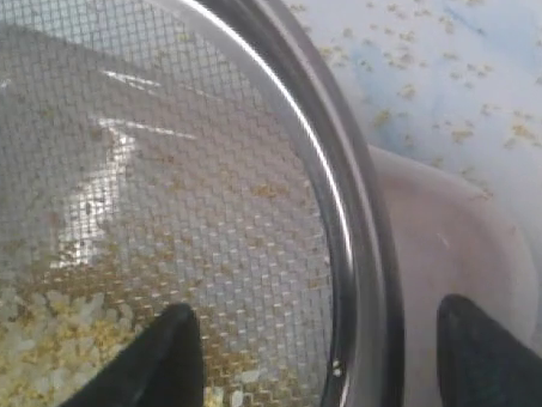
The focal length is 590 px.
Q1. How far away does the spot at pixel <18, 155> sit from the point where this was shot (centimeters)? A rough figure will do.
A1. 17

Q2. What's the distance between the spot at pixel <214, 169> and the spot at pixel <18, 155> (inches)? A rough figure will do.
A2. 2

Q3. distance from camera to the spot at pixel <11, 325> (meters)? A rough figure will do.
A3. 0.17

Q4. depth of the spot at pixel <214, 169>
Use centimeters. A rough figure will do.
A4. 16

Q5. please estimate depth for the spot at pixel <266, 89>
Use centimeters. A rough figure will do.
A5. 15

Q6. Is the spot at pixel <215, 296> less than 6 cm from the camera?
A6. no

